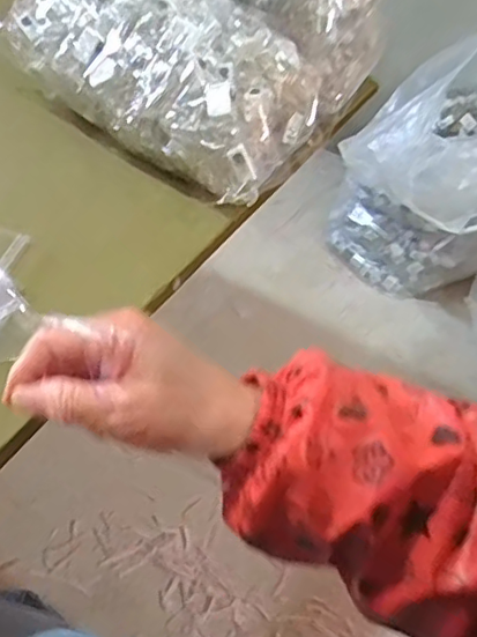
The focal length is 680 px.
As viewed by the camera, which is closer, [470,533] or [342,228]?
[470,533]

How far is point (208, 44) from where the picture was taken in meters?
0.541

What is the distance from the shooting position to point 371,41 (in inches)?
25.81

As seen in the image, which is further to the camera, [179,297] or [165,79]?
[179,297]

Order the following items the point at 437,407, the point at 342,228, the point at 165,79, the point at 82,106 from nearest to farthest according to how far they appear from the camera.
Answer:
the point at 437,407, the point at 165,79, the point at 82,106, the point at 342,228

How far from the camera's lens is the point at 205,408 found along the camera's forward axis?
30.9 centimetres

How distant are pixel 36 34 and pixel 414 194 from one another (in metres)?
0.790

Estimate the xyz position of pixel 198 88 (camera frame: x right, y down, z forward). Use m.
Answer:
(-0.032, -0.168, 0.520)

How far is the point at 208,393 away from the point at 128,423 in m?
0.039

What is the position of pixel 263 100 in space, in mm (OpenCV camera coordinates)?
(16, -159, 523)

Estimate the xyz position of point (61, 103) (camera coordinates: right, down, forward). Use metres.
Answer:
(-0.156, -0.186, 0.602)

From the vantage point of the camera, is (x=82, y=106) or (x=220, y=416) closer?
(x=220, y=416)

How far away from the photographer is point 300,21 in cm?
57.2

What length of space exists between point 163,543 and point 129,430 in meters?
0.669

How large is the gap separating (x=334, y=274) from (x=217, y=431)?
108.5 cm

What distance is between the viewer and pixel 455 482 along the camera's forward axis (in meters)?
0.320

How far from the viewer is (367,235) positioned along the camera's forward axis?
137.2cm

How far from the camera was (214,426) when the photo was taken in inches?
12.25

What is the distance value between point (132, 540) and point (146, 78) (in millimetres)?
627

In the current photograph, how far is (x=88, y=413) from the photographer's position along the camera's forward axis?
30.1 cm

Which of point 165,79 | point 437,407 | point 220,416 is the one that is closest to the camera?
point 220,416

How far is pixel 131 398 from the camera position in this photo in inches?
11.82

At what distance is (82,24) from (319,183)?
3.673 feet
